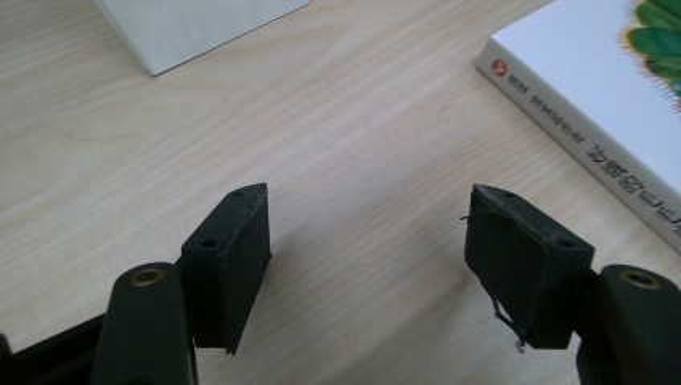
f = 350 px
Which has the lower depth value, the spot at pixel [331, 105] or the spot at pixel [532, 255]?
spot at pixel [532, 255]

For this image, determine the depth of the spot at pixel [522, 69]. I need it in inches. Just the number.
5.0

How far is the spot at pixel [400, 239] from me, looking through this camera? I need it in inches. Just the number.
4.5

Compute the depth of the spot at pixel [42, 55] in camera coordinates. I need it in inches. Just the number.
5.8

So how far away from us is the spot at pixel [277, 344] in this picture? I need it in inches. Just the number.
4.0

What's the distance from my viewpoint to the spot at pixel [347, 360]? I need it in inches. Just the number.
3.9

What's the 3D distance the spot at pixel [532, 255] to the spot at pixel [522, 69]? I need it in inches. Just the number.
3.4

